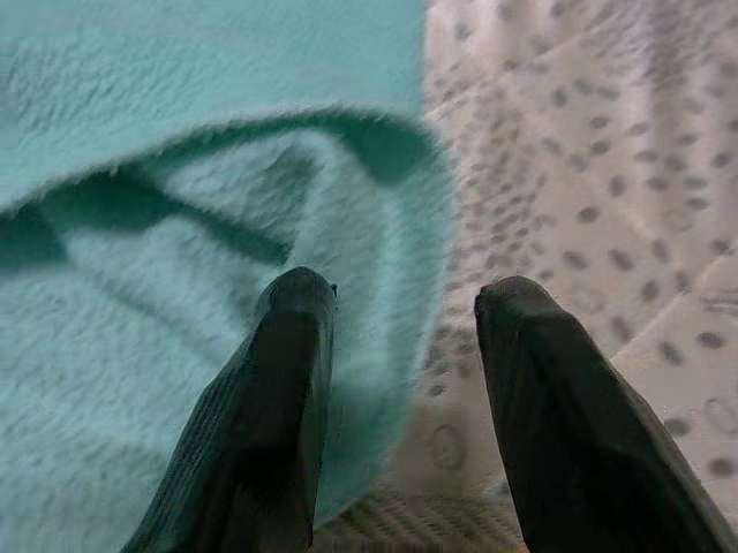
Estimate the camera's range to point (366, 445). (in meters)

0.123 m

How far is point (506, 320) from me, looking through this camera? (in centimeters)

8.4 cm

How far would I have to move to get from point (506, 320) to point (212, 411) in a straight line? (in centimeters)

5.1 cm

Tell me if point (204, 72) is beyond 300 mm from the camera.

nope

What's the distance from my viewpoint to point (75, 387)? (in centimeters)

9.8 cm

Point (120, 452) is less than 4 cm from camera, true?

nope

